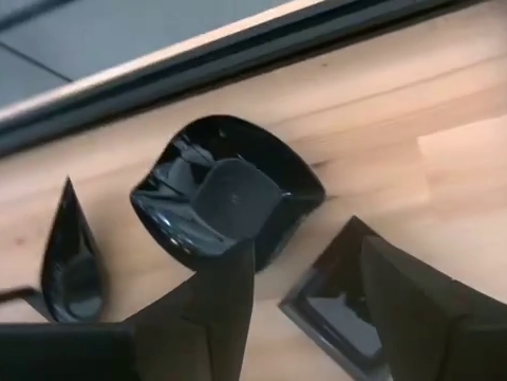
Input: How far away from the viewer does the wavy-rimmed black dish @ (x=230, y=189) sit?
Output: 20.0 cm
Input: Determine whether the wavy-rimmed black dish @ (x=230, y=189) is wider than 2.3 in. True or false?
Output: true
